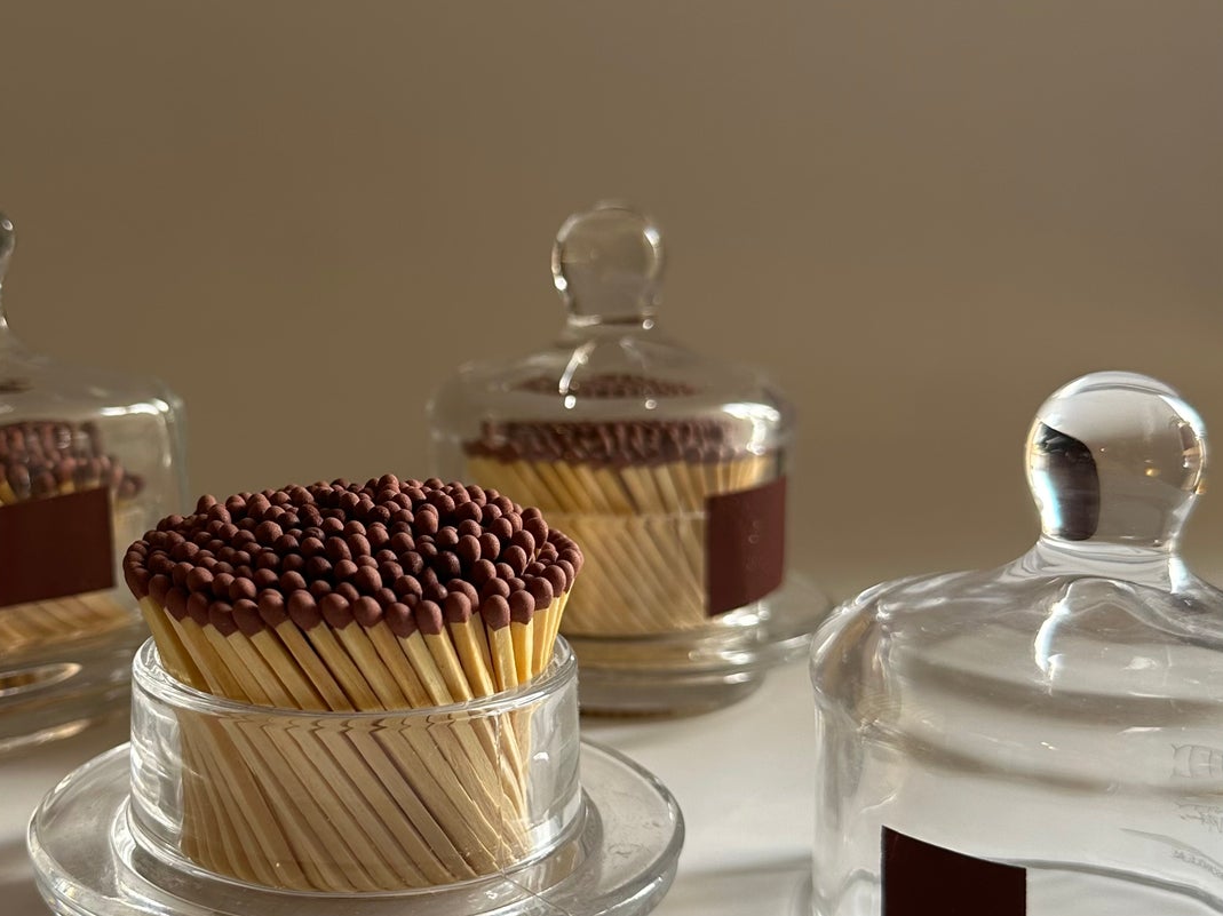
To grasp the bundle of matches at (356, 652), the gripper must open about 6.1 centimetres.
The open glass jar at (352, 854) and the bundle of matches at (356, 652) sit about 3.1 centimetres from each other.
The bundle of matches at (356, 652) is at a depth of 40.5 centimetres.
